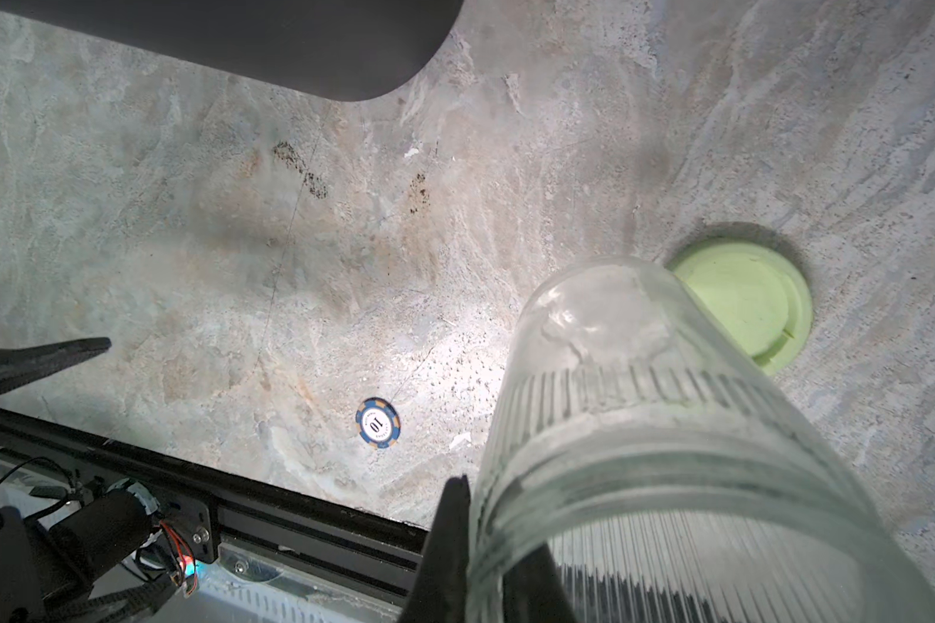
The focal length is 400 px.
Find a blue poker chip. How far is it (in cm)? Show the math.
Pixel: (375, 418)
Endpoints: (363, 401), (390, 444)
Size in pixels = √((390 − 363)² + (444 − 401)²) = 51 px
Physical size ≈ 4.0 cm
Distance from the camera = focal length × physical size ÷ size in pixels = 400 × 4.0 ÷ 51 = 31.4 cm
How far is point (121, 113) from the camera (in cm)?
34.3
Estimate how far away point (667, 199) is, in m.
0.240
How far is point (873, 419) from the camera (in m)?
0.230
